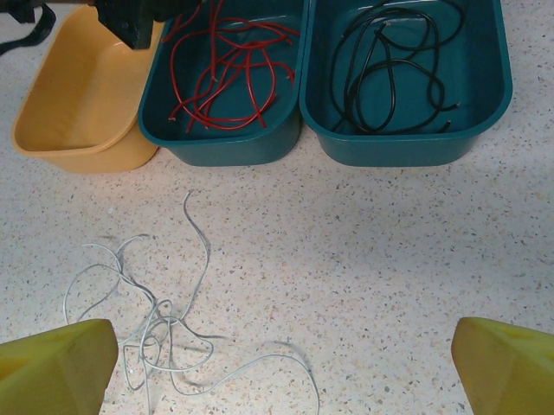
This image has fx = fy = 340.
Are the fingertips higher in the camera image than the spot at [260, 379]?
yes
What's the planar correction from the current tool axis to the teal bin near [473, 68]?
right by 0.184 metres, then up by 0.052 metres
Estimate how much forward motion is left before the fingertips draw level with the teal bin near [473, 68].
0.280 metres
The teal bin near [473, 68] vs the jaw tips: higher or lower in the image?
higher
